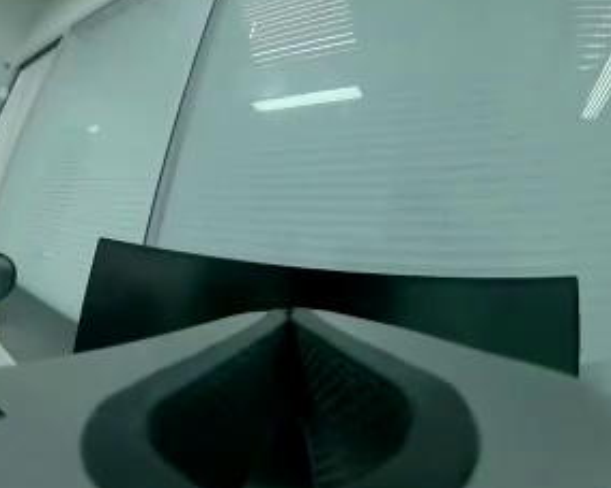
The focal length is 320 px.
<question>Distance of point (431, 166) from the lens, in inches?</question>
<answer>19.4 inches</answer>
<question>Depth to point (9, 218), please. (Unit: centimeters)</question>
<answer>112.1 centimeters</answer>
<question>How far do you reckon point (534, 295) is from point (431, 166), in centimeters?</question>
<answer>25.7 centimeters</answer>
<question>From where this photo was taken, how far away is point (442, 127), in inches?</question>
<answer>19.3 inches</answer>
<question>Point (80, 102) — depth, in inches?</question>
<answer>40.4 inches</answer>
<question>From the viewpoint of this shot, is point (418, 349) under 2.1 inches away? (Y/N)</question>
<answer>N</answer>
